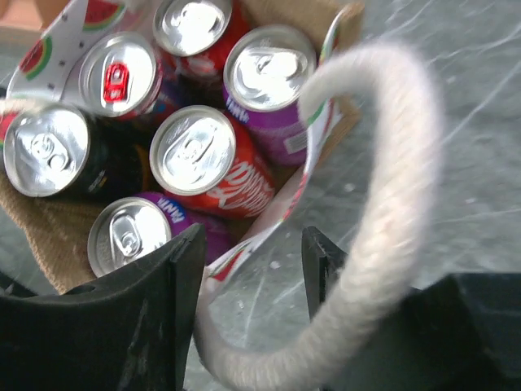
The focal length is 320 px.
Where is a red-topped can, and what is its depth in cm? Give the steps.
Pixel: (208, 166)
Edge pixels: (178, 201), (247, 132)
Apparent size = sqrt((247 - 178)^2 + (201 - 132)^2) = 98 px
True size: about 6.0 cm
Distance = focal length * true size / apparent size = 320 * 6.0 / 98 = 19.6 cm
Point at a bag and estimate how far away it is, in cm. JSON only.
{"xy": [54, 226], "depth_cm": 18.7}
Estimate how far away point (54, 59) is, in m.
0.212
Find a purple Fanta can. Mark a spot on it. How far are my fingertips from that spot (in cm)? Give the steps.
Where the fingertips would meet: pixel (259, 229), depth: about 14.9 cm
Purple Fanta can: pixel (269, 67), depth: about 18.9 cm
Forward = object depth - fingertip depth = 18.9 - 14.9 = 4.0 cm
Right of the fingertips: about 0.5 cm
Down from the fingertips: about -9.1 cm
Straight-line distance = sqrt(forward^2 + right^2 + down^2) = sqrt(4.0^2 + 0.5^2 + (-9.1)^2) = 10.0 cm
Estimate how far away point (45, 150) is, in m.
0.176
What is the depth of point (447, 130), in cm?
27.4
